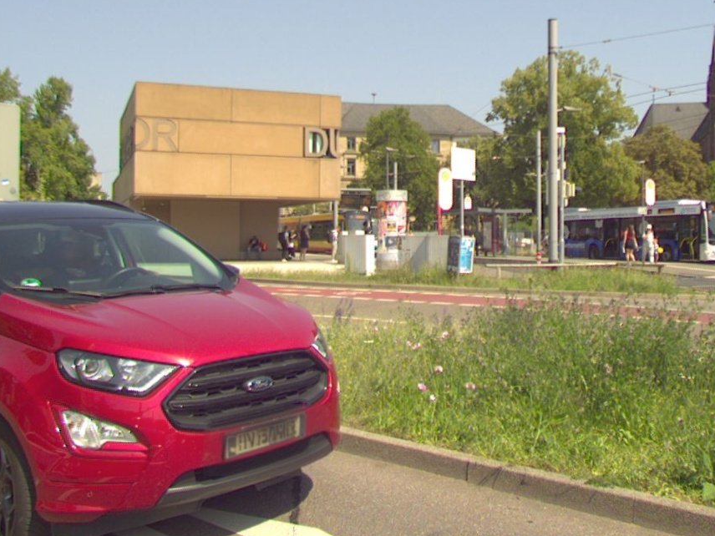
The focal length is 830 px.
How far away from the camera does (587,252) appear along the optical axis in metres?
44.7

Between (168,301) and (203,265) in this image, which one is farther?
(203,265)

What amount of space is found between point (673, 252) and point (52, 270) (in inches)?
1429

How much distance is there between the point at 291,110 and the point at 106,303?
3419 centimetres

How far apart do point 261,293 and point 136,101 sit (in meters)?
32.6

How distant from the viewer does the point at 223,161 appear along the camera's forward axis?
120 feet

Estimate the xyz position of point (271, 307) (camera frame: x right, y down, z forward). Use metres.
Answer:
(-0.44, 0.19, 4.31)

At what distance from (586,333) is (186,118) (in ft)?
104

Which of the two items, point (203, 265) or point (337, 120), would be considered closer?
point (203, 265)

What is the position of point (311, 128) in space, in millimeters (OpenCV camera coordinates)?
(-2098, -6179, 37746)

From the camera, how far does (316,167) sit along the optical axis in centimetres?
3782

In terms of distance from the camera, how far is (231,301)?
4269mm

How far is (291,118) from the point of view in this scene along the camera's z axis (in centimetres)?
3742

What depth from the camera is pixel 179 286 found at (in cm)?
463

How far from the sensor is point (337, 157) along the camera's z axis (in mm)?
38107

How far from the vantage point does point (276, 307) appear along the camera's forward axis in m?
4.31

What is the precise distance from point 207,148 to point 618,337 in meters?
31.4

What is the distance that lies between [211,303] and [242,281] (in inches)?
24.9

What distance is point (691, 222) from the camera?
39282mm

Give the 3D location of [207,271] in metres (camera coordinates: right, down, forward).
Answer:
(-0.92, 0.02, 5.17)

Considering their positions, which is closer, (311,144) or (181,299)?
(181,299)

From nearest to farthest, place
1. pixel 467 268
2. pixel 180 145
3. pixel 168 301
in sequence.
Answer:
pixel 168 301
pixel 467 268
pixel 180 145

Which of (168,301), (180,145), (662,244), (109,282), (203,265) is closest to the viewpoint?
(168,301)
